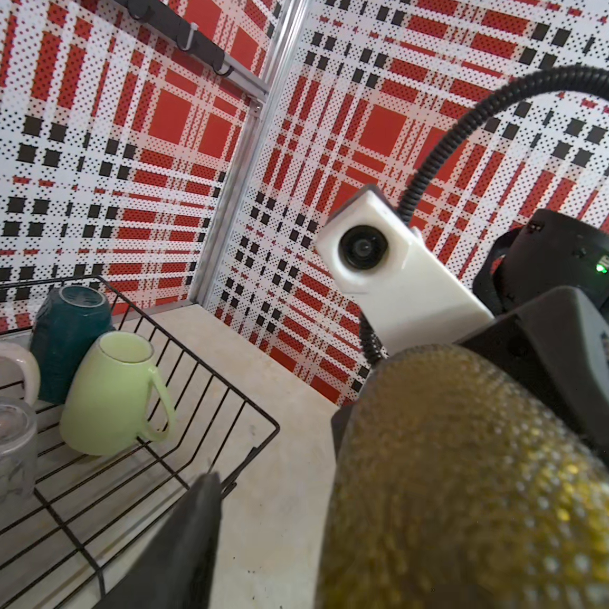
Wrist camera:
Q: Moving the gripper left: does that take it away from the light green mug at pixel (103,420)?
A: No
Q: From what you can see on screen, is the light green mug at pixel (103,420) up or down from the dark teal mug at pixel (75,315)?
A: Down
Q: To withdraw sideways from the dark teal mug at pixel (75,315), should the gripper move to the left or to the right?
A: Right
